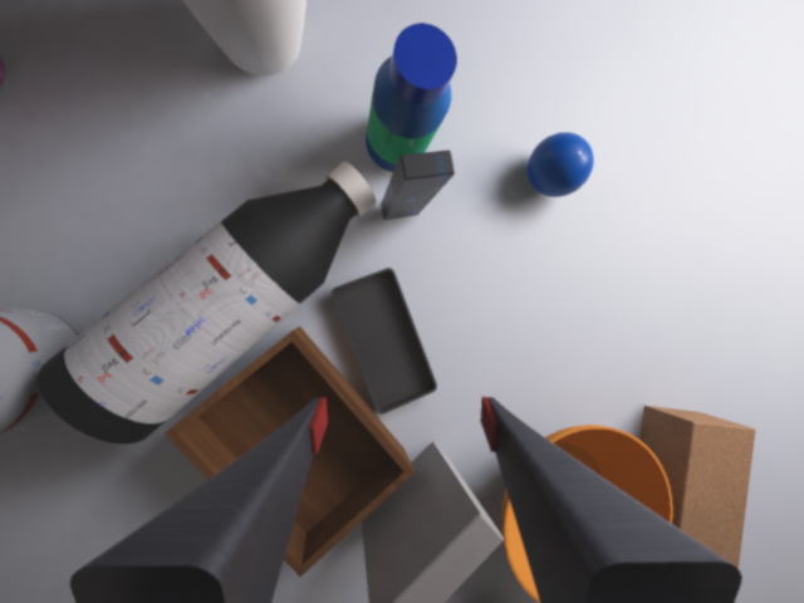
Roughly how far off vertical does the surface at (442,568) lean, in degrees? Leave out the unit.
90

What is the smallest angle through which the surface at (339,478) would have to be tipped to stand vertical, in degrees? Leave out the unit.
90

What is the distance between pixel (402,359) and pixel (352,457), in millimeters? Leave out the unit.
74

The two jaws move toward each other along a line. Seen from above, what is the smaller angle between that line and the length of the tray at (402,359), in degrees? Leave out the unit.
70

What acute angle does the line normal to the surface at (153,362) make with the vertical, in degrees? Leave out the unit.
16

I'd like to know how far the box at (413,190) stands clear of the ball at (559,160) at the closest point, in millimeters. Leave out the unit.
80

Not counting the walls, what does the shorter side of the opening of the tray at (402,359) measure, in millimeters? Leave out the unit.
42

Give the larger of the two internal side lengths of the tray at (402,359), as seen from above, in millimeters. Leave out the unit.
88

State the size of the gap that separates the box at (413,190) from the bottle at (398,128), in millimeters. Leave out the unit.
20

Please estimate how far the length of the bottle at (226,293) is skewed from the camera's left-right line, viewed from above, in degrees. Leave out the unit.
42

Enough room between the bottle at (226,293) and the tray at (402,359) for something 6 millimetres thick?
Yes

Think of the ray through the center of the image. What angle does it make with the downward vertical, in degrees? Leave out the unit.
10

